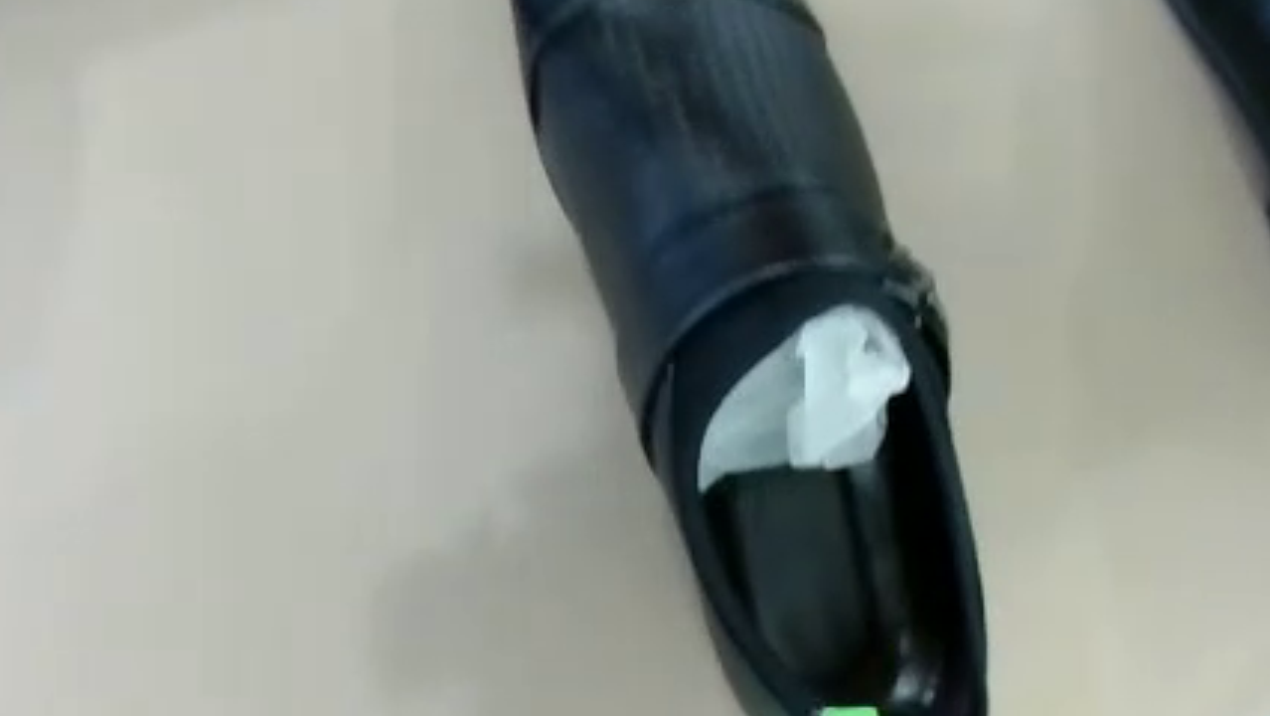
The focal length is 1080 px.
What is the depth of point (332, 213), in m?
0.312
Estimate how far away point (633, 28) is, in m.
0.259
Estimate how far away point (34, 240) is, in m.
0.312
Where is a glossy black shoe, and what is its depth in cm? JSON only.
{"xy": [702, 144], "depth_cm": 24.4}
